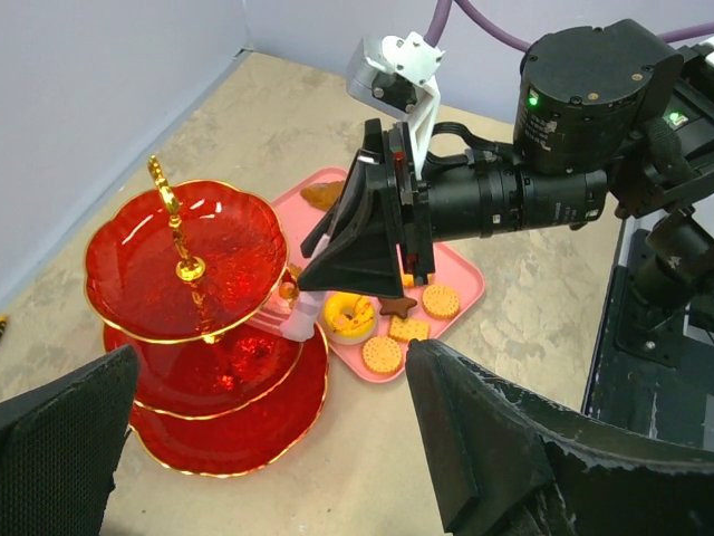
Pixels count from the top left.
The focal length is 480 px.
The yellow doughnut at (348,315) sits 59.0 centimeters from the camera.
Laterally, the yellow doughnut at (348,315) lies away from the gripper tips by 6.2 centimeters to the right.
